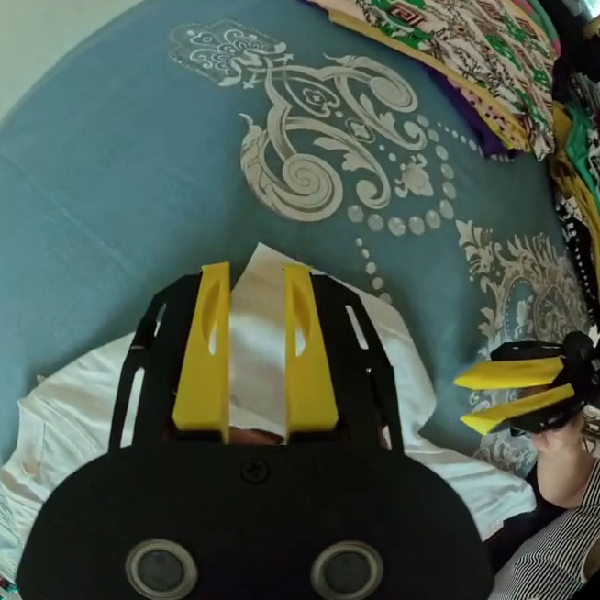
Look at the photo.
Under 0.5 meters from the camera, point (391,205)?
Yes.
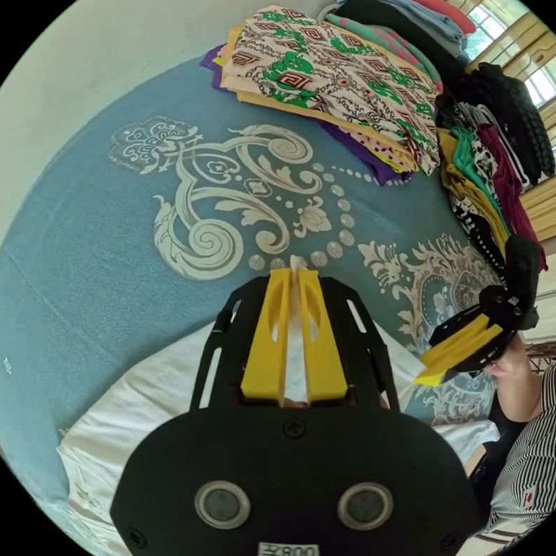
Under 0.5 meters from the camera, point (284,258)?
Yes.
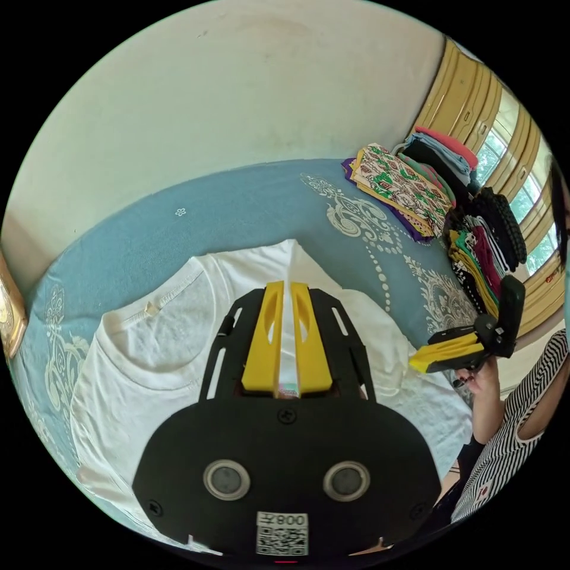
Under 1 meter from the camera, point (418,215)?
Yes.
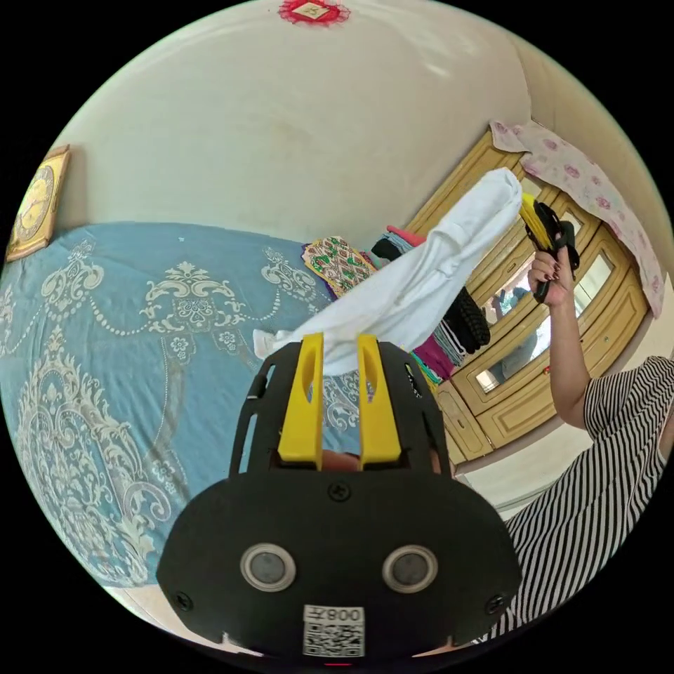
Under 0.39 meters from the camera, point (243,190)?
No.
